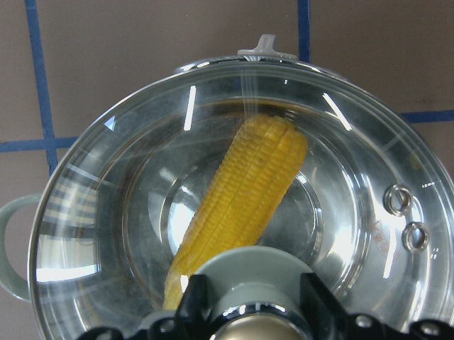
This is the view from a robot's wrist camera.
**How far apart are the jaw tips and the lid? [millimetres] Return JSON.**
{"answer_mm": 125}

